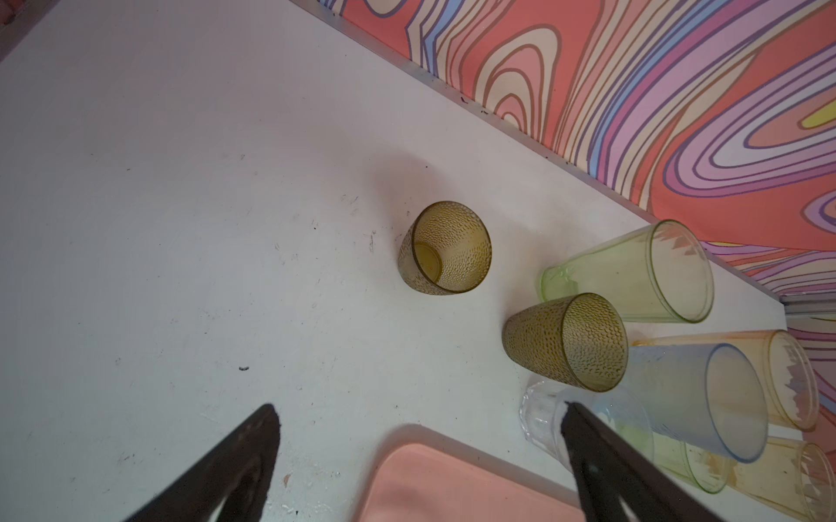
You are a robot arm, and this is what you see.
Before grasping the dimpled olive-brown tumbler at pixel <445, 247>, does the gripper need to go left?

no

Move the jaws to point at the pink tray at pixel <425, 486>: how far each way?

0.2 inches to the right, 8.0 inches down

If the hand keeps moving straight where it points, how far until the fingertips are level with the dimpled olive-brown tumbler at pixel <445, 247>?

~8.5 inches

How much more forward travel do the fingers need to be level with the pink tray?

~3.5 inches

